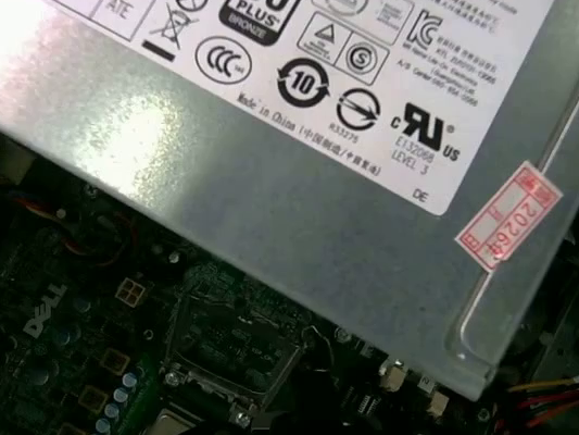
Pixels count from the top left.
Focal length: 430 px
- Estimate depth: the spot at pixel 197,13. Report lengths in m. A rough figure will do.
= 0.06
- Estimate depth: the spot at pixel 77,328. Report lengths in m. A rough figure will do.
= 0.19
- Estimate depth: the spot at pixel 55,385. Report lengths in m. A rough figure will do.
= 0.19
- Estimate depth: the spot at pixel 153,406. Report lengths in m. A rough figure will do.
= 0.19
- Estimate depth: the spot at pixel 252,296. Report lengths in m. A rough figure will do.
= 0.20
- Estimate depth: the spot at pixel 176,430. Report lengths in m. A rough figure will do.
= 0.19
